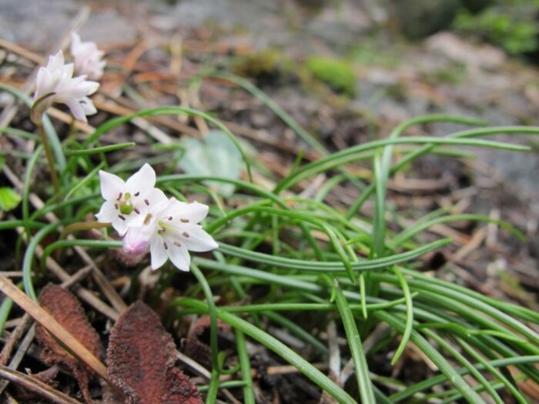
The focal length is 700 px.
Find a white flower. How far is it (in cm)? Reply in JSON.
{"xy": [172, 233], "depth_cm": 13.2}
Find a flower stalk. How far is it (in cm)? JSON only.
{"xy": [48, 156], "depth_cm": 14.8}
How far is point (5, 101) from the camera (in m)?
0.179
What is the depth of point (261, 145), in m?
0.214
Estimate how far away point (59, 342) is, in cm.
13.4
